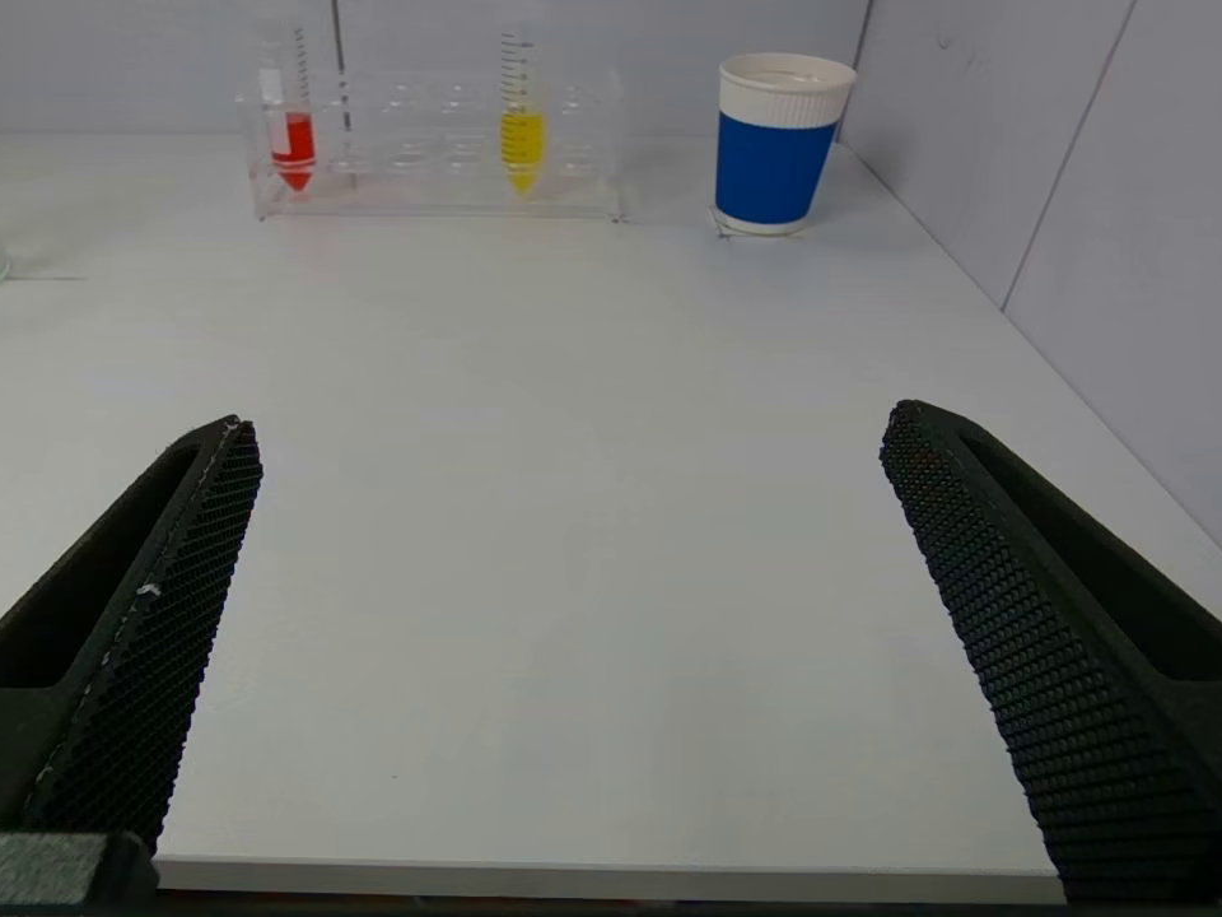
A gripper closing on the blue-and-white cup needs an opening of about 6.3cm.
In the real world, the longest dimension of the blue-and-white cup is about 10.9cm.
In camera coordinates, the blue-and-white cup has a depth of 45.5cm.
